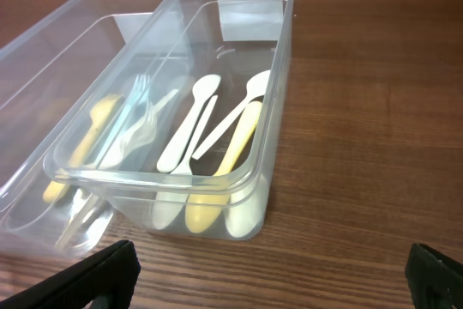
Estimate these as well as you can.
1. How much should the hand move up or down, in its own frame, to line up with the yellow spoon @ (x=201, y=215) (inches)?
1.7 inches down
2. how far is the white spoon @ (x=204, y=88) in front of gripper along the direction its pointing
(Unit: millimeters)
274 millimeters
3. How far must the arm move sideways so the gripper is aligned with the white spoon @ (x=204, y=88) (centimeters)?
8.5 centimeters left
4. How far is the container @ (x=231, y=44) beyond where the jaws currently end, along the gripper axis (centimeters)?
37.2 centimeters
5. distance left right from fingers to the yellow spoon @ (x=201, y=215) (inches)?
1.9 inches left
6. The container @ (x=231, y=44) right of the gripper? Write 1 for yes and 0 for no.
0
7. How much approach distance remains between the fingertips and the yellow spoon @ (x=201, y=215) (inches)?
3.2 inches
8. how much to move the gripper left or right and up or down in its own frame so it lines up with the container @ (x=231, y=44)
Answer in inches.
2.4 inches left, 1.9 inches up
